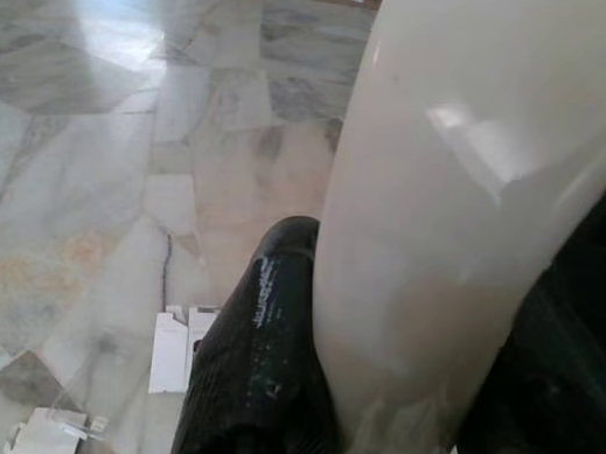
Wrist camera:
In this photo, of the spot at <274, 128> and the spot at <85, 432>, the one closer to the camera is the spot at <85, 432>.
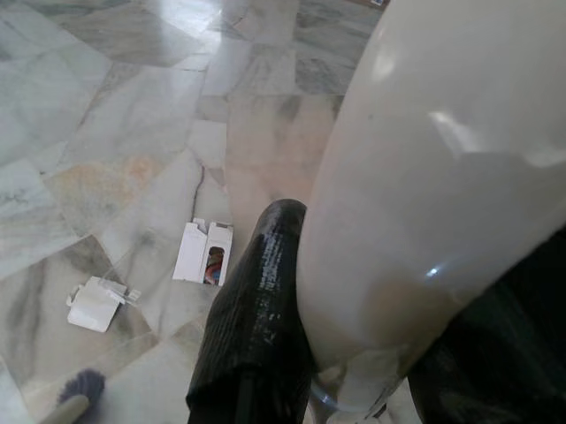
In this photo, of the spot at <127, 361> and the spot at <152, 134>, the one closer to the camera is the spot at <127, 361>.
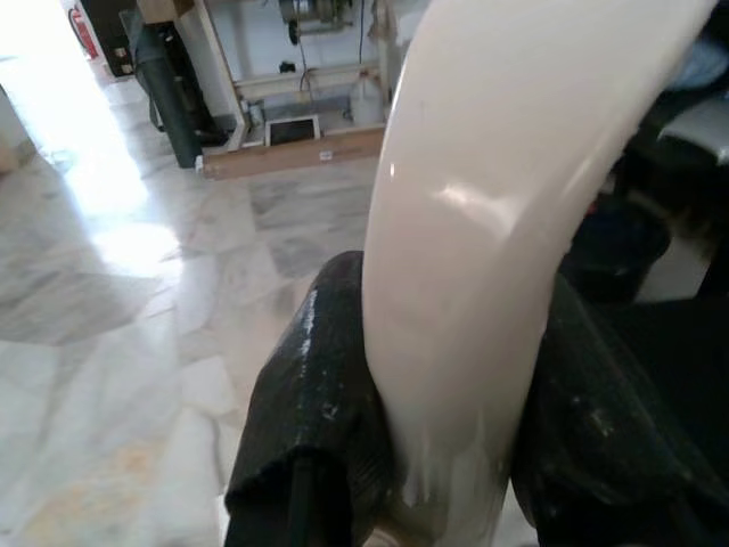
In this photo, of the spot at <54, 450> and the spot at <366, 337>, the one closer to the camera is the spot at <366, 337>.
